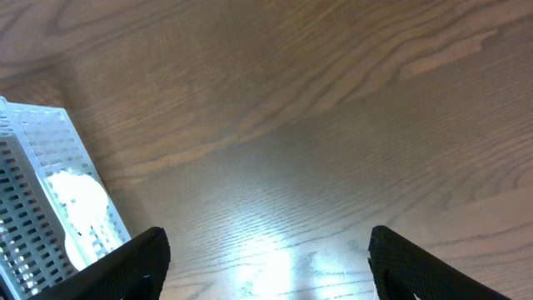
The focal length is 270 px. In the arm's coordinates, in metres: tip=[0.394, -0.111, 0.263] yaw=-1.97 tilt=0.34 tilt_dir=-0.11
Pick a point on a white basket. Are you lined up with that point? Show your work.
White basket: pixel (43, 157)
Spot straight below the gripper: (285, 154)
Error right in the picture ≈ -0.287 m
Error up in the picture ≈ 0.001 m
Picture right, in the arm's axes = (cos(yaw), sin(yaw)) = (cos(-1.97), sin(-1.97)) = (-0.389, -0.921)
Picture up, in the arm's axes = (-sin(yaw), cos(yaw)) = (0.921, -0.389)
Move = error right * picture right + error up * picture up = -0.287 * (-0.389, -0.921) + 0.001 * (0.921, -0.389) = (0.113, 0.264) m
New position = tip + move = (0.394, -0.111) + (0.113, 0.264) = (0.507, 0.153) m
Distance to move = sqrt(0.113^2 + 0.264^2) = 0.287 m
Lined up (within 0.02 m)? 0.287 >= 0.02, so no
